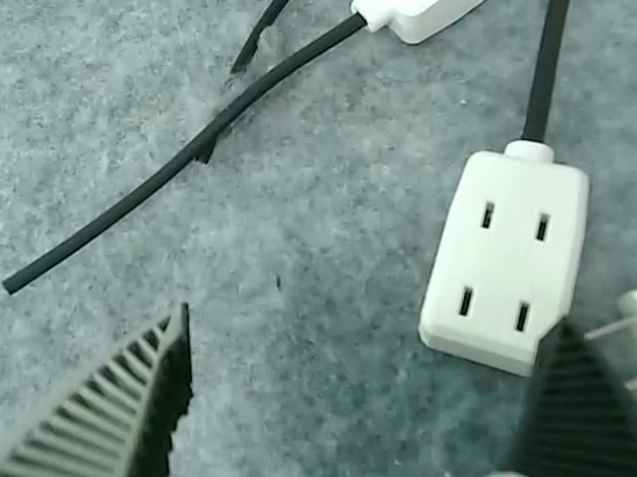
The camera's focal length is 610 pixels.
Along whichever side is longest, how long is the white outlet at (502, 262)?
5.7 centimeters

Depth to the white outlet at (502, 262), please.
14.0 centimeters

